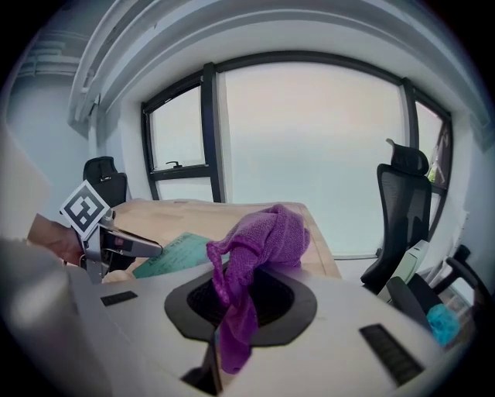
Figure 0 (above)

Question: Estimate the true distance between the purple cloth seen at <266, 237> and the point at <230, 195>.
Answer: They're about 963 millimetres apart.

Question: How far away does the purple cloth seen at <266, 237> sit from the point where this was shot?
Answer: Around 80 millimetres.

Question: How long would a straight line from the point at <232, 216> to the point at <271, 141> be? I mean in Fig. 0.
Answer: ~633 millimetres

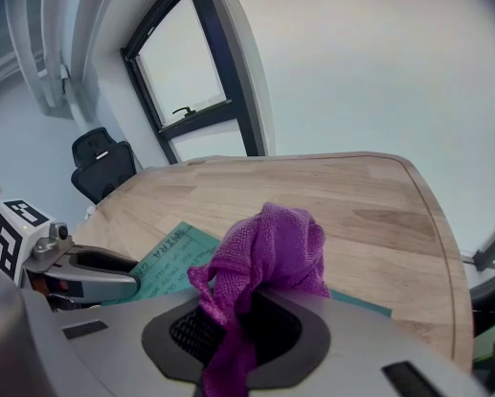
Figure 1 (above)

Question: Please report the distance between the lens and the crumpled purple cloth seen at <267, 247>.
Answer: Estimated at 81 millimetres.

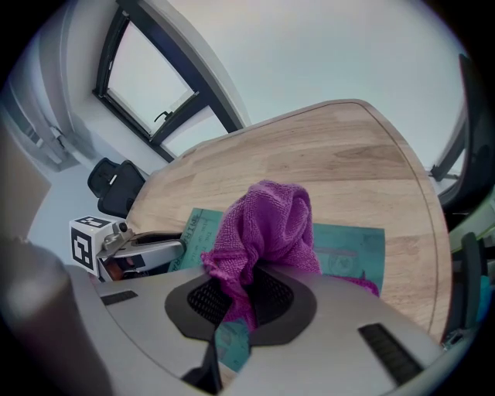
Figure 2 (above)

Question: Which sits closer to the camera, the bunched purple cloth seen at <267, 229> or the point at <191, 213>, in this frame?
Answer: Going with the bunched purple cloth seen at <267, 229>.

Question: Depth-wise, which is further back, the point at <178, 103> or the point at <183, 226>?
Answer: The point at <178, 103> is farther.

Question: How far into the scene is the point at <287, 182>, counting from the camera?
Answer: The camera is 173 millimetres from the point at <287, 182>.

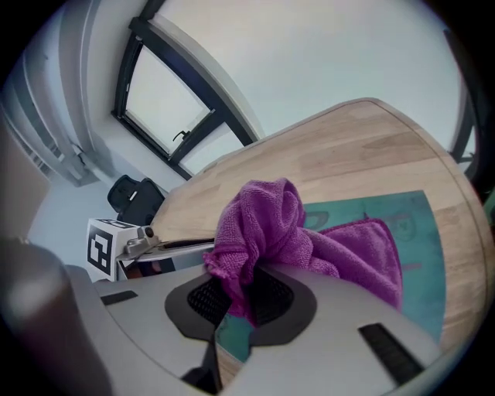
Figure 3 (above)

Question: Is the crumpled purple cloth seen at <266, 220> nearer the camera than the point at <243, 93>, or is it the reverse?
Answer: The crumpled purple cloth seen at <266, 220>, it seems.

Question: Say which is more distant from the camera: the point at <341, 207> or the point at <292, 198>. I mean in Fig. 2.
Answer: The more distant is the point at <341, 207>.

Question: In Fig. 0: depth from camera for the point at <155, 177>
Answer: 1089 millimetres, roughly.

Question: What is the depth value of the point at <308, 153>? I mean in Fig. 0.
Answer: It's roughly 730 millimetres from the lens.

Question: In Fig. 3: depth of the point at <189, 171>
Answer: Somewhere near 1203 millimetres.

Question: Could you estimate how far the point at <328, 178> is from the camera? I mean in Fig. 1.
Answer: About 256 millimetres from the camera.

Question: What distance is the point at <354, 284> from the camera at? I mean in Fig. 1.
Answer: Estimated at 108 millimetres.

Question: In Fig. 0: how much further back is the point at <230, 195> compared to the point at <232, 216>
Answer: 580 millimetres behind.

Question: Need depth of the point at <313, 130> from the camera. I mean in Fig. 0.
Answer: The camera is 661 millimetres from the point at <313, 130>.

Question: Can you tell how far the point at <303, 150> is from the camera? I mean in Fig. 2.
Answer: It's roughly 189 millimetres from the lens.

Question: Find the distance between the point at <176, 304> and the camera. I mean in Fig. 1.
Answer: Roughly 58 millimetres from the viewpoint.

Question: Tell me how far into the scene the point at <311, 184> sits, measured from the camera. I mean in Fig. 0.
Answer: That's 803 millimetres.

